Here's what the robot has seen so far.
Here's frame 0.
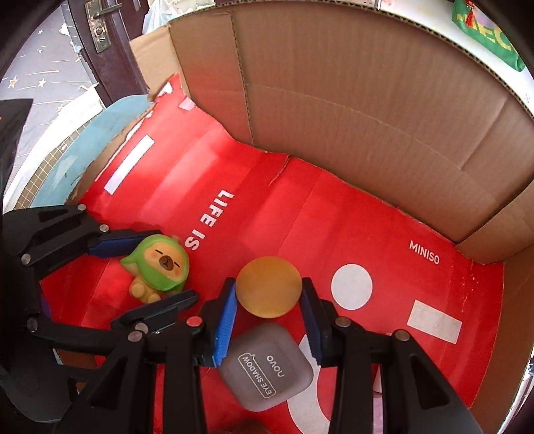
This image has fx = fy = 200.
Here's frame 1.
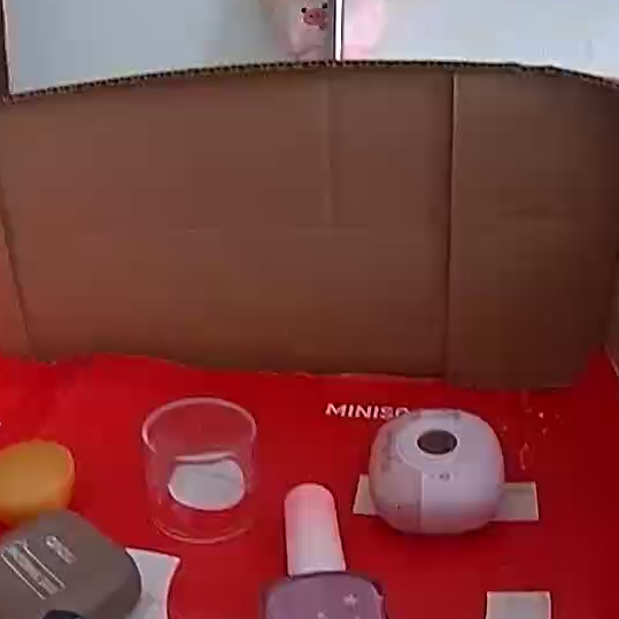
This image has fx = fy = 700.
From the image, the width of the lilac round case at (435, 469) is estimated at 5 centimeters.
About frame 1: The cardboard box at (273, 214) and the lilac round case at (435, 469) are 13 centimeters apart.
